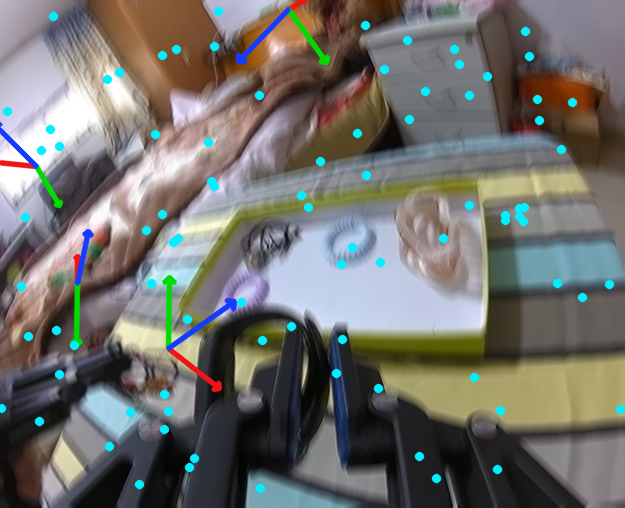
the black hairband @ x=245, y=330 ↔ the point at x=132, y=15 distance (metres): 2.435
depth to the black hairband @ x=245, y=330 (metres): 0.128
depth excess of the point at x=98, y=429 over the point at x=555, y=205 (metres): 0.041
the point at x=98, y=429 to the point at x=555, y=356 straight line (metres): 0.443
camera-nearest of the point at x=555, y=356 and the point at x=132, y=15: point at x=555, y=356
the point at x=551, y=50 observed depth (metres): 0.735
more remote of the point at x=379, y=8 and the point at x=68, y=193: point at x=68, y=193
